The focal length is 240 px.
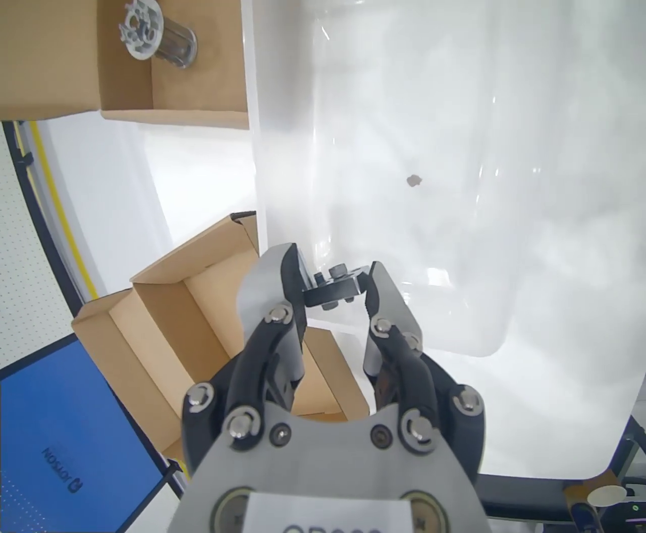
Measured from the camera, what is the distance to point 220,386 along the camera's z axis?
3.03 inches

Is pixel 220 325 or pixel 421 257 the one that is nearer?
pixel 421 257

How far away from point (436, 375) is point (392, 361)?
0.052 feet

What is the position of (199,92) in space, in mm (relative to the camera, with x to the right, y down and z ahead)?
(-138, -201, 266)

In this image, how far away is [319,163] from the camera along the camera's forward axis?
0.835ft

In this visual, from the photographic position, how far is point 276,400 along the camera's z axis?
3.15 inches

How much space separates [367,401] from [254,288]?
1.037 ft

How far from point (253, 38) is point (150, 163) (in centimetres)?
24.7

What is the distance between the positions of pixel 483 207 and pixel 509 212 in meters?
0.02

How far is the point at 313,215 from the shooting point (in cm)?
27.5

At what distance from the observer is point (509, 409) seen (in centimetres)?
27.8

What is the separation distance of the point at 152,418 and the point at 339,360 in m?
0.40

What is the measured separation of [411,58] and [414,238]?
0.16 m

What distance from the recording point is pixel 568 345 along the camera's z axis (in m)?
0.23

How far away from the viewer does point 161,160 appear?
0.32m

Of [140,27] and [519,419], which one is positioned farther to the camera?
[519,419]

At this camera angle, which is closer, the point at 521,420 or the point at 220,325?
the point at 521,420

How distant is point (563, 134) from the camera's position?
0.18 meters

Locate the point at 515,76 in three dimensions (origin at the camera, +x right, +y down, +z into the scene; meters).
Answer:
(0.162, -0.158, 0.182)

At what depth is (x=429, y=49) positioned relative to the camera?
0.639 feet

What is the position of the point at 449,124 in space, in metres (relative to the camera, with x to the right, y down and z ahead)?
(0.117, -0.128, 0.209)

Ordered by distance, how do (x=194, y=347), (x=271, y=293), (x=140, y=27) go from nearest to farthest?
(x=271, y=293)
(x=140, y=27)
(x=194, y=347)

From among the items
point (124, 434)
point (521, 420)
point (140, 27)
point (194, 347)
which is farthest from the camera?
point (124, 434)
